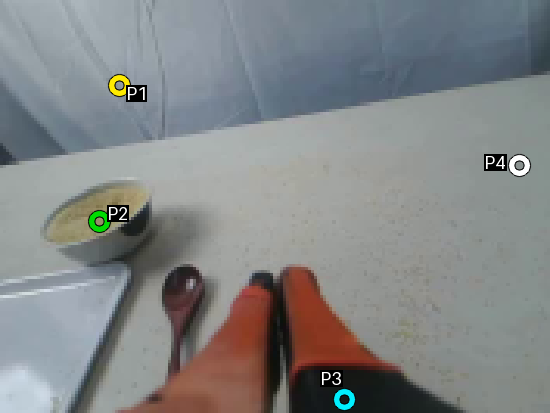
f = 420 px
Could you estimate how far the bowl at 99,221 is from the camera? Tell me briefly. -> Looks like 465 millimetres.
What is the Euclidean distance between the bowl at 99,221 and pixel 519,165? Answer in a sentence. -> The distance is about 448 millimetres.
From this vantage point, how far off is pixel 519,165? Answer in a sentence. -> The depth is 441 millimetres.
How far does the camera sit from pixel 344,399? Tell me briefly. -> Roughly 62 millimetres from the viewpoint.
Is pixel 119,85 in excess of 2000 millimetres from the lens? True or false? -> False.
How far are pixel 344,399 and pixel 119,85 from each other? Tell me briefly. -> Approximately 904 millimetres.
